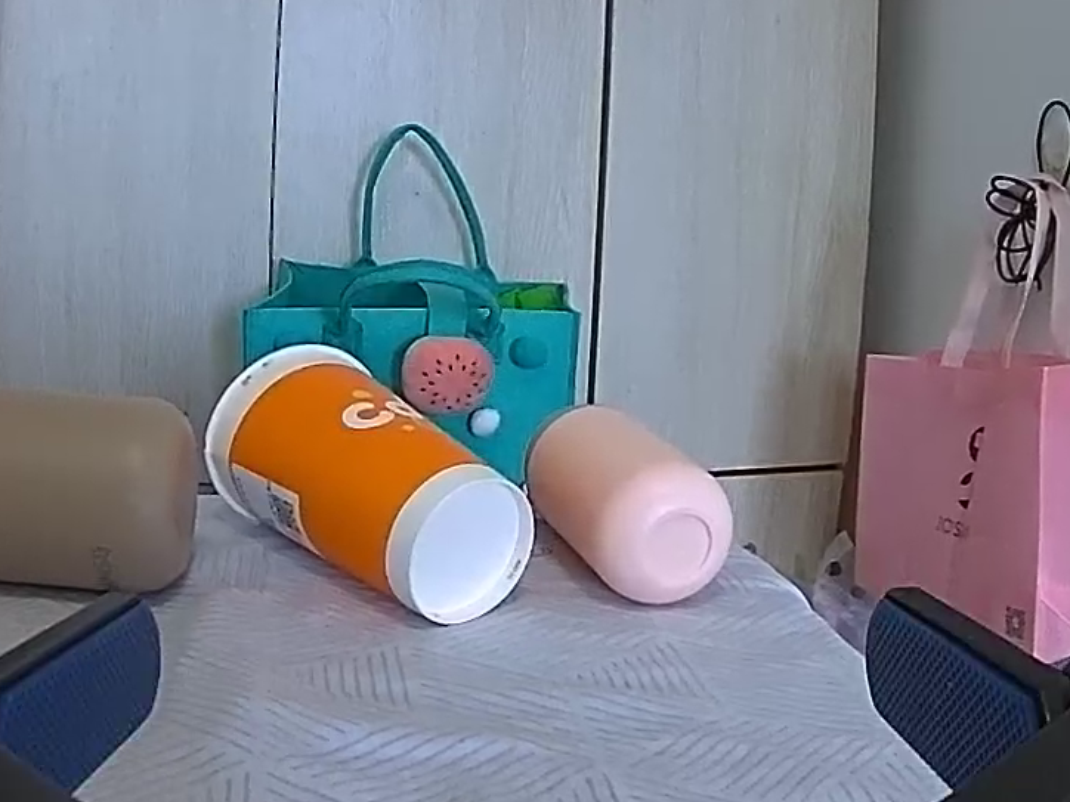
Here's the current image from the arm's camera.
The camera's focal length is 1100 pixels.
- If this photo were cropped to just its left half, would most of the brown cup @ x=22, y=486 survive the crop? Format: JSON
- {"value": "yes"}
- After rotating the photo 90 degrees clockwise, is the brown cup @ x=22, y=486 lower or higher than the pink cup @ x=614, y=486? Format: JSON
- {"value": "higher"}
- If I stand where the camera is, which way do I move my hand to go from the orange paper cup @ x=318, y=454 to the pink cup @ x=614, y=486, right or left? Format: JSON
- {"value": "right"}
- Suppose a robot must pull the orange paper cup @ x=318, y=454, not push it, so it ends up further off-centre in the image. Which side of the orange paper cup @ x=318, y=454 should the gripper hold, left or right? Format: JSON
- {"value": "left"}
